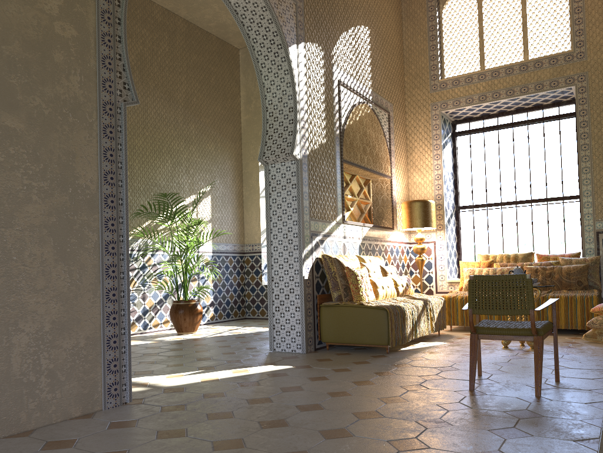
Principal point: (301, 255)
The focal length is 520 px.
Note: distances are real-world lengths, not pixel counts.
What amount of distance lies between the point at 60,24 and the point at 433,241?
933 cm

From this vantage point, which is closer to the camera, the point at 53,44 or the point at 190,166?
the point at 53,44

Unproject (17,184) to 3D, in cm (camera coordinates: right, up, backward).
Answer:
(-244, 61, -449)

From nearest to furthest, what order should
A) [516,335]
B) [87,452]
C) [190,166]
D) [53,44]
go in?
[87,452] → [53,44] → [516,335] → [190,166]

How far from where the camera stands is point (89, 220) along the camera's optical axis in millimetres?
5069

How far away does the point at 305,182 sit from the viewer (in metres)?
8.56

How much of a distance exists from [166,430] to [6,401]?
4.40ft

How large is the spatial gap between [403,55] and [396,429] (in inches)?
423

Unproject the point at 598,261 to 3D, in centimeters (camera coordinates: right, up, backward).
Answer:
(579, -10, -1016)

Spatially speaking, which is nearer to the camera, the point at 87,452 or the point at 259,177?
the point at 87,452

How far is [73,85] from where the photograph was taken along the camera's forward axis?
499 cm

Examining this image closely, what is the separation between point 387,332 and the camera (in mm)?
7949

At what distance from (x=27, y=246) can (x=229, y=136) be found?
10918 mm

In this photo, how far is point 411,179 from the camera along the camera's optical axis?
12.6m

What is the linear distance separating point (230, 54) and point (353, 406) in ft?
41.9

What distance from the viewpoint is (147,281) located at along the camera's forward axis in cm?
1215

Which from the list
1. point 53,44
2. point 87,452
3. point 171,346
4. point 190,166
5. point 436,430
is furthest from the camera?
point 190,166

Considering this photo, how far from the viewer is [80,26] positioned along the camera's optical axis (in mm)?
5088

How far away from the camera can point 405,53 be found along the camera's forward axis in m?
12.7

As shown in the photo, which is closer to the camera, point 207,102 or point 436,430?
point 436,430

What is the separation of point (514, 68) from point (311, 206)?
6.16 metres

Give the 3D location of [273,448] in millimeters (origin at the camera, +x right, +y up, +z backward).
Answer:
(-206, -1418, -3839)

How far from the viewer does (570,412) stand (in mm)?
4551
